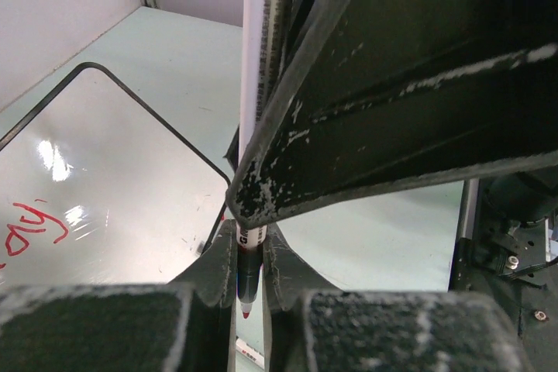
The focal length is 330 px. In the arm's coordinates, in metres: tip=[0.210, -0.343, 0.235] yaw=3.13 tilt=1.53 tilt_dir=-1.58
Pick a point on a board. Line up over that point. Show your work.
Board: pixel (84, 205)
Where the gripper would land: (265, 346)
Gap right in the picture ~ -0.152 m
Gap up in the picture ~ 0.088 m
Picture right, in the arm's axes = (cos(yaw), sin(yaw)) = (cos(3.13), sin(3.13)) = (-1.000, 0.012)
Picture up, in the arm's axes = (-sin(yaw), cos(yaw)) = (-0.012, -1.000)
Move = gap right * picture right + gap up * picture up = -0.152 * (-1.000, 0.012) + 0.088 * (-0.012, -1.000) = (0.151, -0.090) m
Goal = tip + move = (0.210, -0.343) + (0.151, -0.090) = (0.361, -0.433) m
Distance to move = sqrt(0.151**2 + (-0.090)**2) = 0.176 m
Lined up before moving (within 0.02 m)? 0.176 >= 0.02, so no
